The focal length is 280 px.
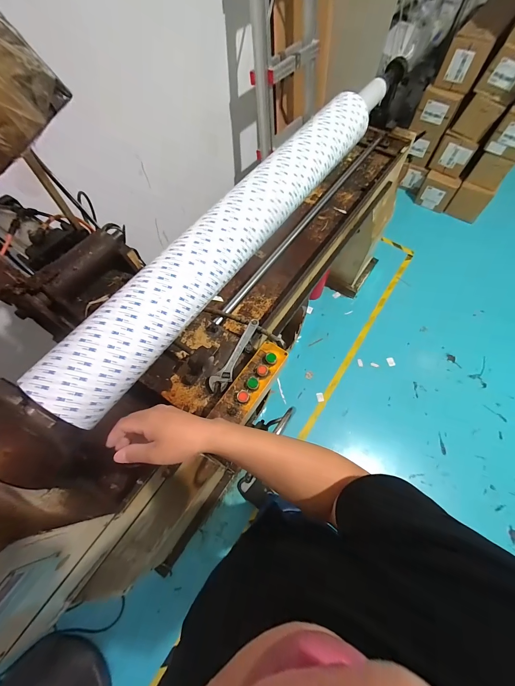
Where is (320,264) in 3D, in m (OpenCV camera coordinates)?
(0.234, -0.291, 1.023)

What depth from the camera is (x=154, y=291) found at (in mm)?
571

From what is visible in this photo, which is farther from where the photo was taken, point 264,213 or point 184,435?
point 264,213

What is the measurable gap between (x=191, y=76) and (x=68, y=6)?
0.487 m

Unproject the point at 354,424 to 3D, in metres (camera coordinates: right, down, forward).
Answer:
(0.515, 0.433, 1.471)

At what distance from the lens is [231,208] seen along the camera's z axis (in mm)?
676

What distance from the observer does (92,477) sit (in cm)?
70.4

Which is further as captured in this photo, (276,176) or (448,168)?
(448,168)

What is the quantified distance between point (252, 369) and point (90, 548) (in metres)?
0.518

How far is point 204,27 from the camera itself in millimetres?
1226

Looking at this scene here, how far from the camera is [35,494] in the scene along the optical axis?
491 mm

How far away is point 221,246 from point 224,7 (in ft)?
4.623

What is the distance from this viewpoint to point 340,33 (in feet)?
5.728

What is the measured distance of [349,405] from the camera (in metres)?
1.513

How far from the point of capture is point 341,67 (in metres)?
1.886

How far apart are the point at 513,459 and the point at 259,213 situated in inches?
67.35

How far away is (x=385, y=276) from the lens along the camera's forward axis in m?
1.884

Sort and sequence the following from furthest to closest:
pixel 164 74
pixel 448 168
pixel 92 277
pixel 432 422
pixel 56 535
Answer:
1. pixel 448 168
2. pixel 432 422
3. pixel 164 74
4. pixel 92 277
5. pixel 56 535

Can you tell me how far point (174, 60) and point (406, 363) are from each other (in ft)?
6.174

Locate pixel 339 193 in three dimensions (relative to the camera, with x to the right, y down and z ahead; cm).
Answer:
(35.9, -65.5, 121.4)

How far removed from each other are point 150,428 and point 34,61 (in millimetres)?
627

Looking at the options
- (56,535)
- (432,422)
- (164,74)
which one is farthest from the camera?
(432,422)

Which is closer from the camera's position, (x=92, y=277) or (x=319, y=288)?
(x=92, y=277)
